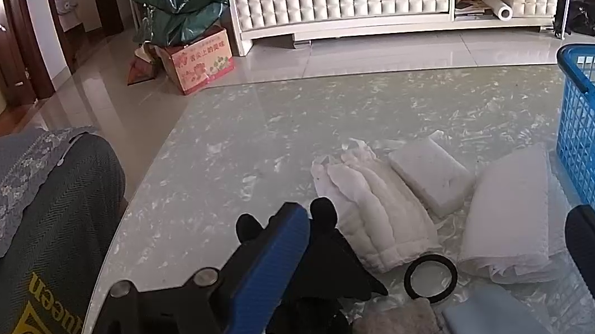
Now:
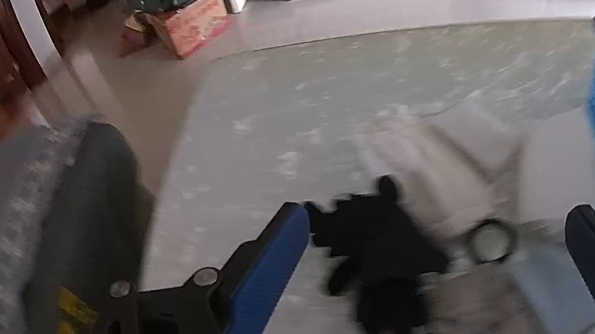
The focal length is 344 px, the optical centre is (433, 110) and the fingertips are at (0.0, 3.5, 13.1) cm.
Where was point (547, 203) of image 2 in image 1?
[493, 240]
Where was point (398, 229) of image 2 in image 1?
[327, 252]
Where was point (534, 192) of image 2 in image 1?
[479, 229]
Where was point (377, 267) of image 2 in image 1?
[299, 284]
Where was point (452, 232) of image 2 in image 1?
[388, 264]
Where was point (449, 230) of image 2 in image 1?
[386, 262]
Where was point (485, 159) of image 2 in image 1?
[436, 195]
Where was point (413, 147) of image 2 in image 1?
[362, 179]
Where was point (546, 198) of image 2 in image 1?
[492, 235]
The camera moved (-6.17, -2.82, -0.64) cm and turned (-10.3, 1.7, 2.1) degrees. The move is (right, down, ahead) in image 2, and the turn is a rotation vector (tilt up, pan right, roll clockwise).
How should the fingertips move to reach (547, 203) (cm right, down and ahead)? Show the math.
Match in image 1: (493, 240)
Lens distortion: small
Without the rotation = (493, 240) rotated by (10.3, -1.7, -2.1) degrees = (483, 171)
Disparity in x = 483 - 547 = -64 px
Pixels from centre = 483 - 433 = 50 px
Depth = (focal length * move right - pixels from centre * move ahead) / disparity = (344 * (-6.17) - 50 * (-0.64)) / (-64) = (-2122.48 - (-32)) / (-64) = -2090.48 / (-64) = 32.7 cm
Right of the camera ~ 11.6 cm
Down from the camera ~ 9.5 cm
Offset = (right, down, depth) - fingertips = (11.6, 9.5, 32.7) - (0.0, 3.5, 13.1) = (11.6, 6.0, 19.6) cm
Between the fingers? no
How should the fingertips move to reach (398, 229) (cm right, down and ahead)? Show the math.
Match in image 1: (327, 252)
Lens distortion: too large to triangulate
Depth ~ 27.6 cm
Right of the camera ~ -2.9 cm
Down from the camera ~ 10.0 cm
Offset = (right, down, depth) - fingertips = (-2.9, 10.0, 27.6) - (0.0, 3.5, 13.1) = (-2.9, 6.5, 14.5) cm
Between the fingers? no
